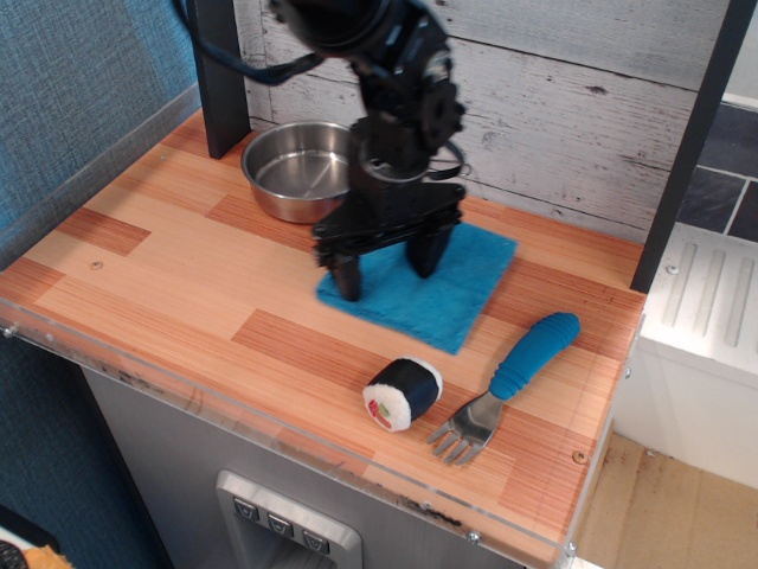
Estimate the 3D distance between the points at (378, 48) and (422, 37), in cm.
2.4
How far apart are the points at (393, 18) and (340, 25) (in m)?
0.043
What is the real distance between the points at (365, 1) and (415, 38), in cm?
5.4
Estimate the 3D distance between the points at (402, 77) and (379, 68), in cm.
1.7
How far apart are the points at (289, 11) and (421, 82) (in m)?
0.081
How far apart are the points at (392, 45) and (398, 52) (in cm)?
0.4
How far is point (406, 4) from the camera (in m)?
0.303
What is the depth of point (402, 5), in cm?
29.5
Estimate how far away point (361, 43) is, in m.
0.287
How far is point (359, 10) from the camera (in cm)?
25.7
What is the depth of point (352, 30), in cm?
26.4
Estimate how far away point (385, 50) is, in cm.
30.6
